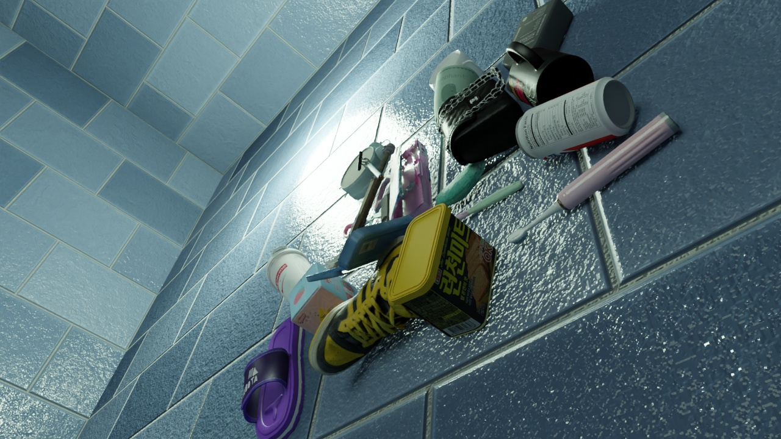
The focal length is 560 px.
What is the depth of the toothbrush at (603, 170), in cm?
63.5
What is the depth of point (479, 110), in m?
0.81
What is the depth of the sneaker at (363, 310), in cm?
76.4
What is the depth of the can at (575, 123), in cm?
69.0
